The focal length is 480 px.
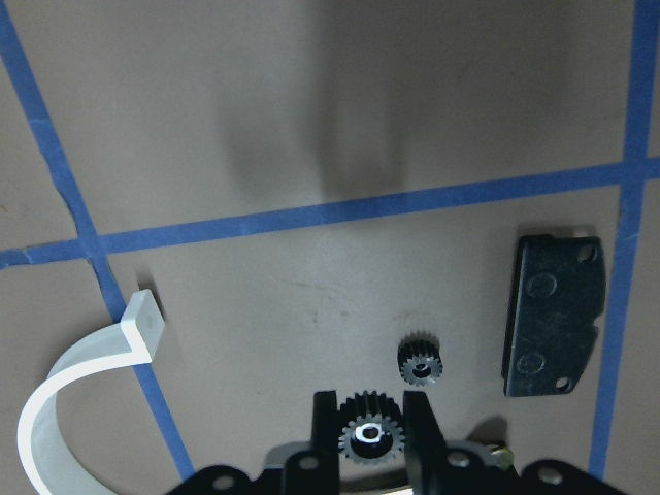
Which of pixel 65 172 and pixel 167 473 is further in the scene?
pixel 167 473

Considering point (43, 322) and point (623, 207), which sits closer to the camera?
point (623, 207)

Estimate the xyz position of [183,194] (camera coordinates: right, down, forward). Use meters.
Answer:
(-0.066, -0.024, 0.209)

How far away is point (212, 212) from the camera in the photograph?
0.213 meters

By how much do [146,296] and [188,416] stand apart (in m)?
0.085

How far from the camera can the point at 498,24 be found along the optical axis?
180 millimetres

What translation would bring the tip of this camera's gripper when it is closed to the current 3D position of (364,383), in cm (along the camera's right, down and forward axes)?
(0.5, 1.4, 9.7)

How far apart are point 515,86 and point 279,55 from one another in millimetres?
93

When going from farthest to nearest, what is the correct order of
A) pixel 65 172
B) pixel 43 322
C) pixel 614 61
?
pixel 43 322 → pixel 65 172 → pixel 614 61

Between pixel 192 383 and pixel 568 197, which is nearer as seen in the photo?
pixel 568 197

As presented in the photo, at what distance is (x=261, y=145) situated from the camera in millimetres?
200

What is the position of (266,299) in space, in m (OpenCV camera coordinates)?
(-0.032, 0.025, 0.234)

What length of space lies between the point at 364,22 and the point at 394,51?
0.015m

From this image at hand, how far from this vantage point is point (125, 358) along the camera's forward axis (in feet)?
0.714

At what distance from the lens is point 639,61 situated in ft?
0.607

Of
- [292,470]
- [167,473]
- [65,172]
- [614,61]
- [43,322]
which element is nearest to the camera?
[292,470]

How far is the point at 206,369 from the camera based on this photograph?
0.831 ft

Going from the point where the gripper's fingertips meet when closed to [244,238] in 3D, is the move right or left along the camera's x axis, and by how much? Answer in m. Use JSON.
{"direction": "left", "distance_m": 0.053}

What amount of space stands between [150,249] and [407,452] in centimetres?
15.1

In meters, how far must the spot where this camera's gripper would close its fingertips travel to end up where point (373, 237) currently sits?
0.086

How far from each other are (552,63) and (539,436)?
0.203 metres

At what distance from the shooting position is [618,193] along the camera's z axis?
209mm

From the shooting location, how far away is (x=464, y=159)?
0.202m

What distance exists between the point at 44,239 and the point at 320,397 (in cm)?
15.6

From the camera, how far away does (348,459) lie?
0.112m

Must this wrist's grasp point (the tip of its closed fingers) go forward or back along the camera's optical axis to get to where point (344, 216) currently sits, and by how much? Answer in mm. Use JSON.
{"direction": "forward", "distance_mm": 53}

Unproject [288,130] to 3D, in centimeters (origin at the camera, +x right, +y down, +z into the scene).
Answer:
(-1.8, -4.9, 19.7)
